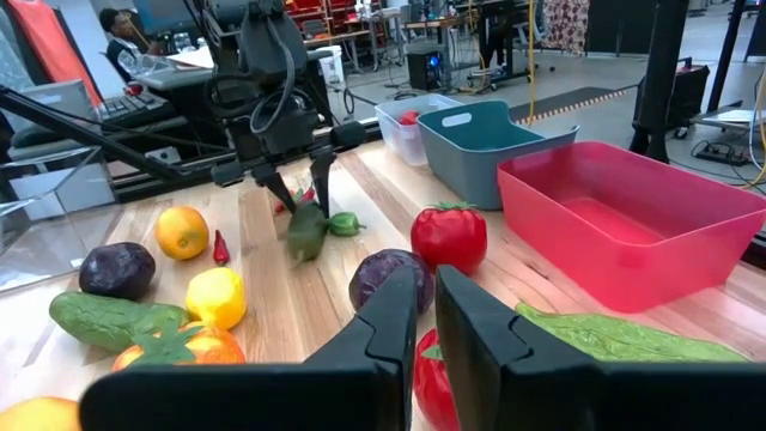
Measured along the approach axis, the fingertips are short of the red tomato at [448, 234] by 20.3 cm.
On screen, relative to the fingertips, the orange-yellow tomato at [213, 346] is lower.
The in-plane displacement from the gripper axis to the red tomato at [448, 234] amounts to 3.8 cm right and 7.1 cm down.
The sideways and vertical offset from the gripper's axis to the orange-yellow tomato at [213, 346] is 12.1 cm left and 10.6 cm down.
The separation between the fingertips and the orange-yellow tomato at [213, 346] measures 19.1 cm.
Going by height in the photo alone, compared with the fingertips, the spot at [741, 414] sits lower.
